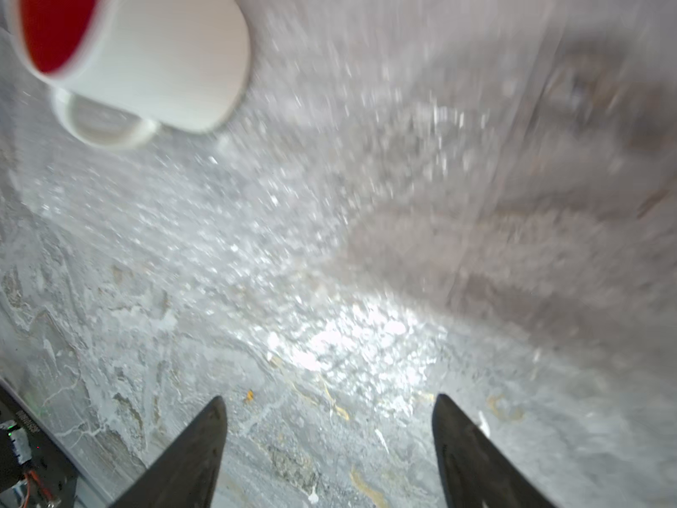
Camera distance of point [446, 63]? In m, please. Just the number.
0.138
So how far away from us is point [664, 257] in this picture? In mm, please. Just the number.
115
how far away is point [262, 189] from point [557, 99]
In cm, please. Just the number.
15.8
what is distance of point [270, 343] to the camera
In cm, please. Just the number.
19.0
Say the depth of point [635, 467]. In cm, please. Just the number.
12.3
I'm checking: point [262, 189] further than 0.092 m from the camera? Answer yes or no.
yes
